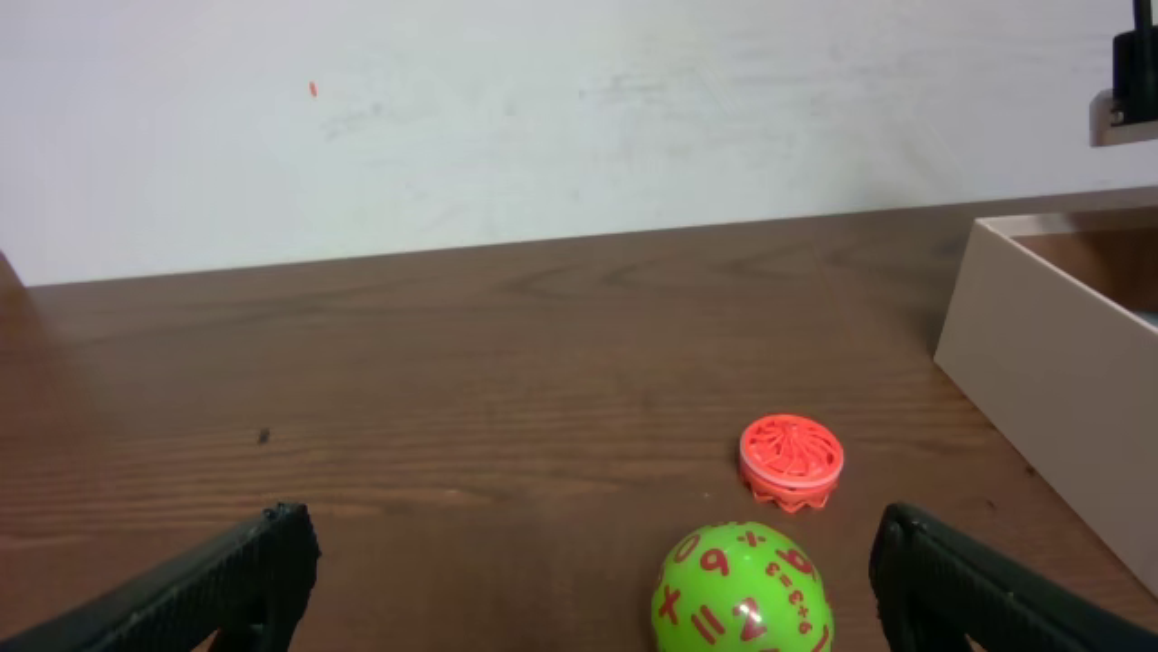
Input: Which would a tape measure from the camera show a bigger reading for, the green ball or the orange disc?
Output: The orange disc.
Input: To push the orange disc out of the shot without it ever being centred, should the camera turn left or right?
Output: Left.
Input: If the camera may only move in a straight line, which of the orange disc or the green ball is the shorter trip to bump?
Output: The green ball.
